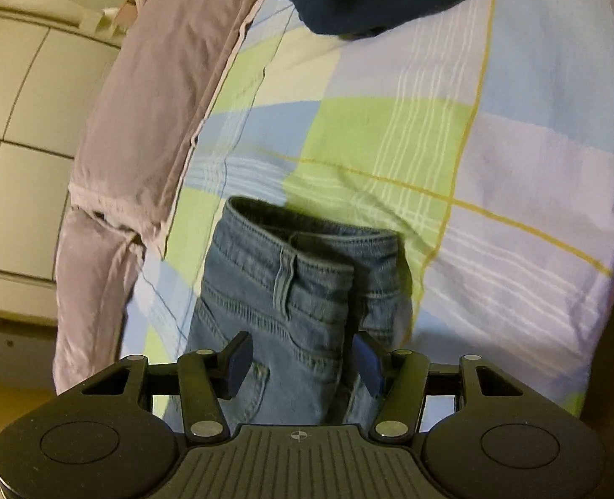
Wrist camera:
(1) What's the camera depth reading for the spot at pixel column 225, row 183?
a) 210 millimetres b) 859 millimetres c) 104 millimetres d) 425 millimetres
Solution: d
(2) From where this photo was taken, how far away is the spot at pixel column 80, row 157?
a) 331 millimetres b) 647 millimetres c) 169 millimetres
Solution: b
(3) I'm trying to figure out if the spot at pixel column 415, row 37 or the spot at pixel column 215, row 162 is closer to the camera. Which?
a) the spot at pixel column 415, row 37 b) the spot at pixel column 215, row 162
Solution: a
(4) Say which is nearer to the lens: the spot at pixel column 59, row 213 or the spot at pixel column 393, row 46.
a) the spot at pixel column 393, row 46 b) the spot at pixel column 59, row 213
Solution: a
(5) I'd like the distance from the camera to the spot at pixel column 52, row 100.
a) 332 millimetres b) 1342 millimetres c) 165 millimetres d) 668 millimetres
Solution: b
